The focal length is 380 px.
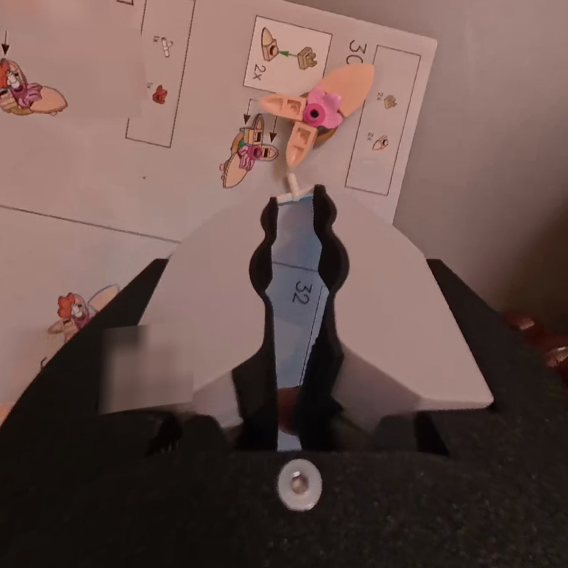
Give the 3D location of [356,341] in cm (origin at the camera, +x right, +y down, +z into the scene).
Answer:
(1.4, 1.0, 7.5)

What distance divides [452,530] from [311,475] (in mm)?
18

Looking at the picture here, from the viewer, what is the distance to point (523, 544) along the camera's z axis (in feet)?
0.159

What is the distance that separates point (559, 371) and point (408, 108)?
0.109 meters

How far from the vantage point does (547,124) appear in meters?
0.135

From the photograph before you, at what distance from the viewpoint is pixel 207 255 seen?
9.6cm

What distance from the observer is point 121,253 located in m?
0.151

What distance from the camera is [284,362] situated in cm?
16.2

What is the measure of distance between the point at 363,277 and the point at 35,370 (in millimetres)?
144

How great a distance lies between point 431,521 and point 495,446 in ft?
0.058

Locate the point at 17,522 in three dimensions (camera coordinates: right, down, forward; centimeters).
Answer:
(-3.4, 3.0, 5.6)

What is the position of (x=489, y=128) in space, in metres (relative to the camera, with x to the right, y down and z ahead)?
(0.081, -0.062, 0.136)

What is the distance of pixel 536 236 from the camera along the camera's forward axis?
0.147m

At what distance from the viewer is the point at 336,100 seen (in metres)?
0.122

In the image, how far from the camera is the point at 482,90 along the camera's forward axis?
0.132 metres

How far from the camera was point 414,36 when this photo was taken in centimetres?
12.8
